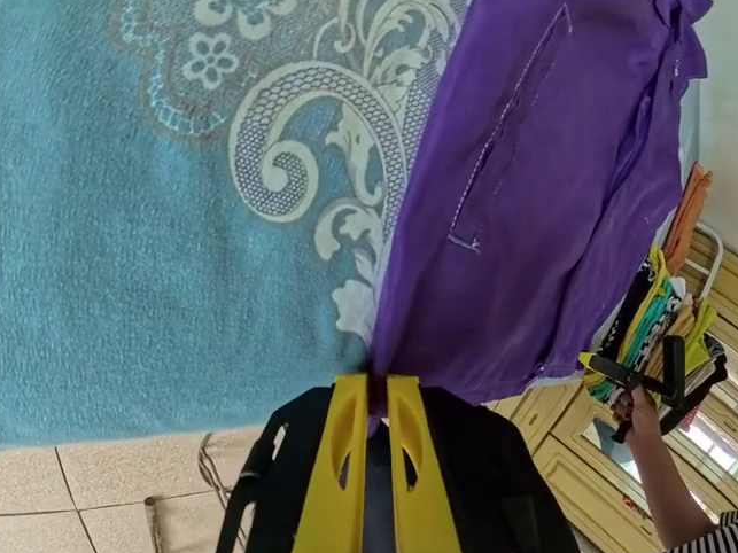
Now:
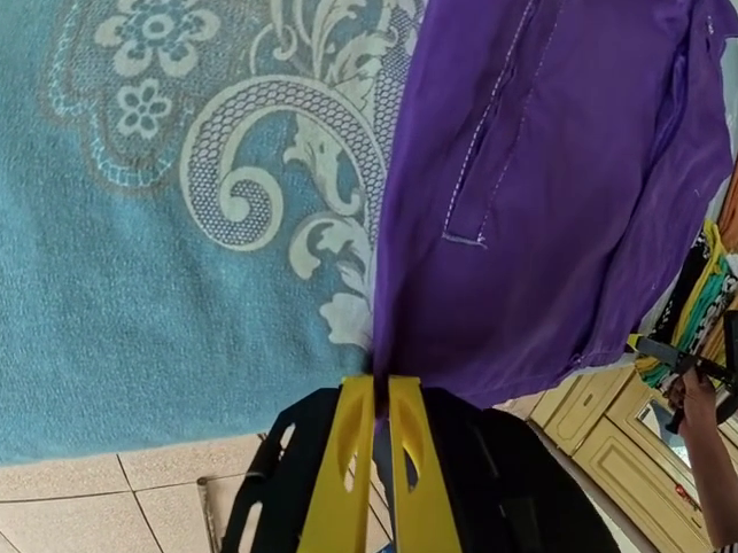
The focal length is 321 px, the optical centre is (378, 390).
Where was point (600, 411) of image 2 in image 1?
[546, 429]
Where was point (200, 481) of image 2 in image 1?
[148, 501]
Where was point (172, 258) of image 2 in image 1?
[204, 216]
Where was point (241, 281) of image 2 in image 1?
[266, 252]
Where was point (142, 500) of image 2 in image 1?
[87, 521]
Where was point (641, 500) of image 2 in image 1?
[589, 512]
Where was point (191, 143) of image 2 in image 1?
[247, 106]
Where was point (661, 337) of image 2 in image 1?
[608, 354]
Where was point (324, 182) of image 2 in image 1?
[355, 171]
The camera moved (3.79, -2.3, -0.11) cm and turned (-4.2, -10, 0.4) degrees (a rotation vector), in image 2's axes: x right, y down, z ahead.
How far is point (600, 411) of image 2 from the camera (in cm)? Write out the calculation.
Same point in image 1: (546, 429)
Lens distortion: too large to triangulate
Estimated depth ≈ 207.4 cm
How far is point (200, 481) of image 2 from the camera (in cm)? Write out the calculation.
Same point in image 1: (148, 501)
Lens distortion: too large to triangulate
Estimated depth ≈ 113.0 cm
